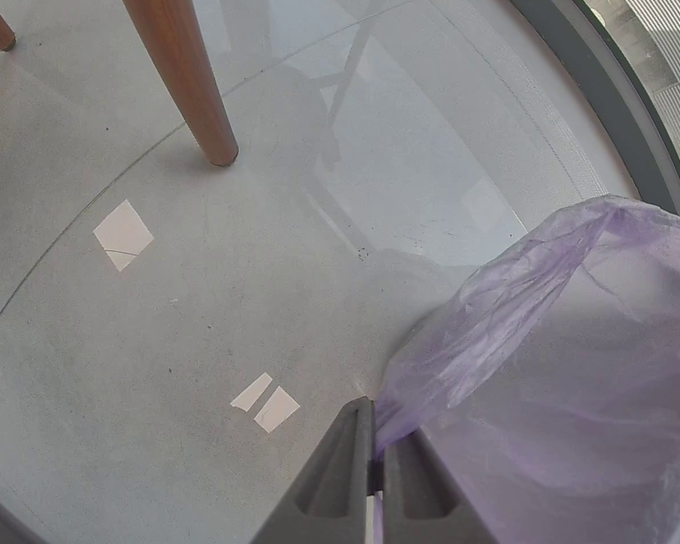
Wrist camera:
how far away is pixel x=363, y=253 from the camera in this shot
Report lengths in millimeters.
261
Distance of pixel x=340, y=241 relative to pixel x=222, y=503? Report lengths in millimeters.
278
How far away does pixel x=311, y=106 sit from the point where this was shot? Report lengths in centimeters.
25.3
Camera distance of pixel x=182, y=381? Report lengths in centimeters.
23.8
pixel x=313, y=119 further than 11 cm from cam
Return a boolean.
True
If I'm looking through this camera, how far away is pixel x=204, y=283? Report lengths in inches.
9.5
